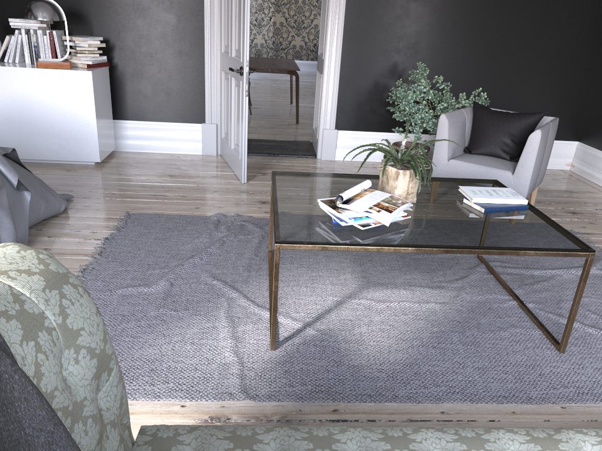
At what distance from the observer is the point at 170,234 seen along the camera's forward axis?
11.9ft

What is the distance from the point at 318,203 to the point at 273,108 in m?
6.24

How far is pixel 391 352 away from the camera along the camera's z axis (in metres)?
2.49

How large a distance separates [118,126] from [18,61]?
106cm

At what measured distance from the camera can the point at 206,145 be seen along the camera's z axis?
5618 mm

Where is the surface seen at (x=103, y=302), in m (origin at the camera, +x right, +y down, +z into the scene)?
(-1.04, 0.35, 2.75)

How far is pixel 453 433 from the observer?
4.69 ft

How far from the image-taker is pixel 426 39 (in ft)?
17.6

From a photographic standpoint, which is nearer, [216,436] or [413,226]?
[216,436]

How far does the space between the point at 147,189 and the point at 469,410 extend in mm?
3273

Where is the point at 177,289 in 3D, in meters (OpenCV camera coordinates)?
(-0.69, 0.30, 2.92)

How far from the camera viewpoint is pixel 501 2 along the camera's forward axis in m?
5.29

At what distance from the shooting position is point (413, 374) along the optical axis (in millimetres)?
2341

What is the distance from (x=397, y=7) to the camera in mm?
5244

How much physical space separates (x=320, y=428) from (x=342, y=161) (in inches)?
179

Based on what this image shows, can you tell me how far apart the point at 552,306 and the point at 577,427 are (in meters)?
1.02

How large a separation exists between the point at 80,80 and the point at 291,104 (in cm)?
491

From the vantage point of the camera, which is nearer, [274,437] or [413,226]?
[274,437]

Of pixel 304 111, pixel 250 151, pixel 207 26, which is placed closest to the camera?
pixel 207 26

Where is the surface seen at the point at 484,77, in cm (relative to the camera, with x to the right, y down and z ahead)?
(196, -170, 557)

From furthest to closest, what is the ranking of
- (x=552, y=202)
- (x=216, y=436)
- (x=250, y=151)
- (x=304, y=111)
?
1. (x=304, y=111)
2. (x=250, y=151)
3. (x=552, y=202)
4. (x=216, y=436)

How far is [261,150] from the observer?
5.92 m

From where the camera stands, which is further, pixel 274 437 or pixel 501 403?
pixel 501 403
